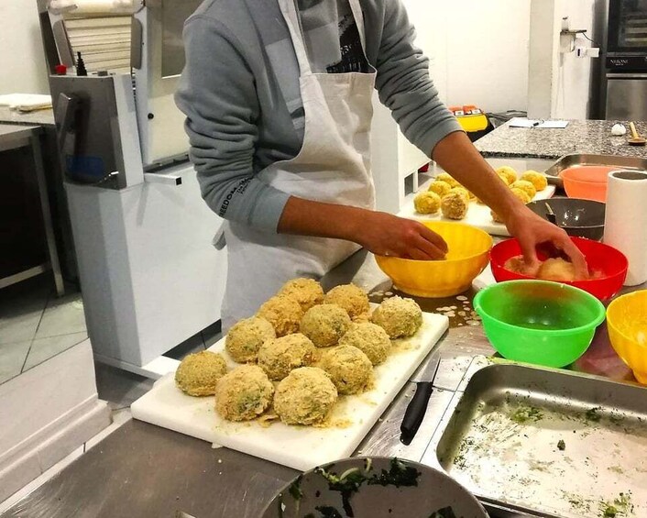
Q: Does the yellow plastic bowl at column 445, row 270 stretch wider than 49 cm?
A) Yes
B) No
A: B
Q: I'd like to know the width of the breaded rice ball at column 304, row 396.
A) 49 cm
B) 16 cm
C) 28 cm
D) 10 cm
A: D
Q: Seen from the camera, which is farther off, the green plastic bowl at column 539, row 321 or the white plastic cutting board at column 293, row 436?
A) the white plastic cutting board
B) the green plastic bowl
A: B
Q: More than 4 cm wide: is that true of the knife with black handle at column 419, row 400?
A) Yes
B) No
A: B
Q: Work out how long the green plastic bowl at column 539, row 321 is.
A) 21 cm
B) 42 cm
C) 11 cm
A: A
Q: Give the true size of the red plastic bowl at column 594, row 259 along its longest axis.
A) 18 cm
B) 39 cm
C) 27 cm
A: C
